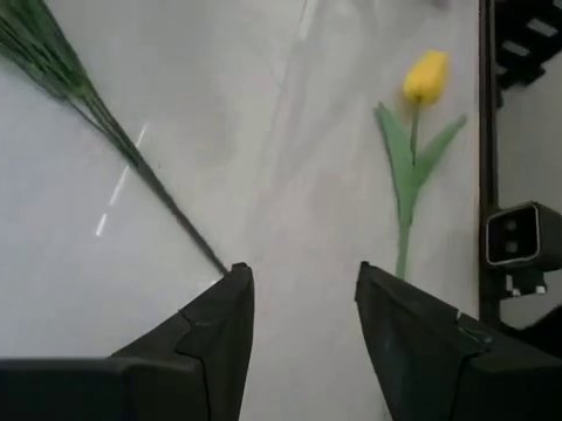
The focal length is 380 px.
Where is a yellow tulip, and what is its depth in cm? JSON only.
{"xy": [425, 82], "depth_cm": 31.7}
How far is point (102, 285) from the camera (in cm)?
22.2
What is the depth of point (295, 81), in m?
0.309
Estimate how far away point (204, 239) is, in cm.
24.8
